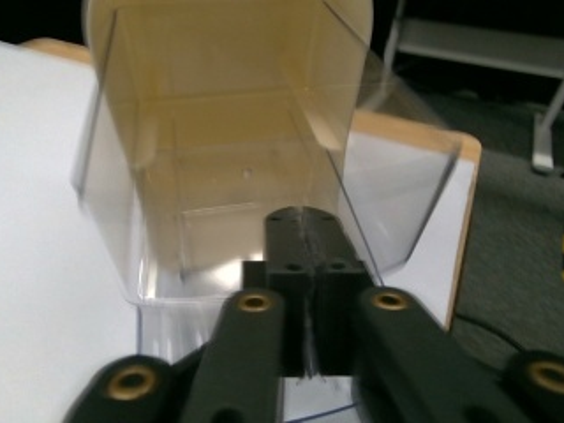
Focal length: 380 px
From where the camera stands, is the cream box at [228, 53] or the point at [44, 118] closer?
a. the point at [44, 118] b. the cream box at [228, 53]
b.
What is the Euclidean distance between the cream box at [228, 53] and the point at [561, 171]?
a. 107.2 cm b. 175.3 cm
b.
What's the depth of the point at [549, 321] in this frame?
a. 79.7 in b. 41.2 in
b.
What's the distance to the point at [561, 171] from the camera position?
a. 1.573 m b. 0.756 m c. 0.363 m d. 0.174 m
a.
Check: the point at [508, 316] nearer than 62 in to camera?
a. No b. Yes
b.
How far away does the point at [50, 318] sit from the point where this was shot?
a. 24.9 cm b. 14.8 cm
a.
